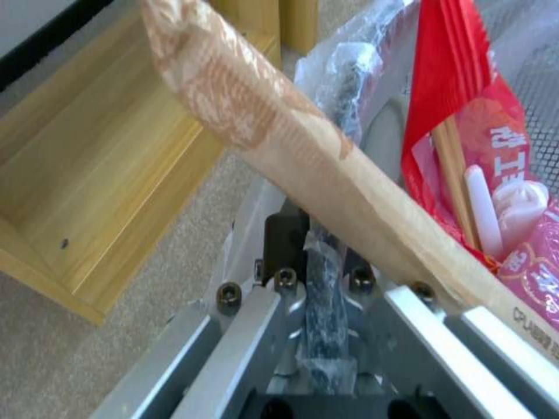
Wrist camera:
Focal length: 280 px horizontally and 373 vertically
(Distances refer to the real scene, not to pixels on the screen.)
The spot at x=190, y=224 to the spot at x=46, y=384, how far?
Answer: around 306 millimeters
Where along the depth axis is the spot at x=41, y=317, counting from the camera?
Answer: around 513 millimeters
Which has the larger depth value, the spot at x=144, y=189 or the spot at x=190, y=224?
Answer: the spot at x=190, y=224
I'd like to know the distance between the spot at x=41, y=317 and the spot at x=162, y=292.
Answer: around 222 millimeters
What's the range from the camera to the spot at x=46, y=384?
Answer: around 467 millimeters
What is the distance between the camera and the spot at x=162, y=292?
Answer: around 524 millimeters
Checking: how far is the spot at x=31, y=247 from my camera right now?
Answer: around 455 millimeters
